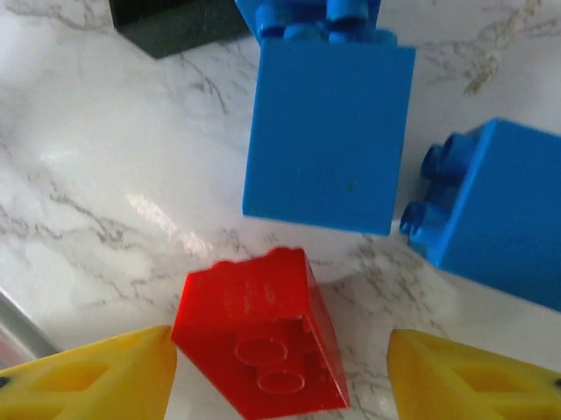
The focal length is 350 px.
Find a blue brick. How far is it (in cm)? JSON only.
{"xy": [331, 100], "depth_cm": 7.0}
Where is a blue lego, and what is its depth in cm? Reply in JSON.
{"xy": [486, 223], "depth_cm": 6.6}
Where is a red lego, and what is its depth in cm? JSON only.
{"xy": [254, 327], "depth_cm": 7.5}
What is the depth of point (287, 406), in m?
0.10
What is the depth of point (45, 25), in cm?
11.5
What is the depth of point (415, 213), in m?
0.08
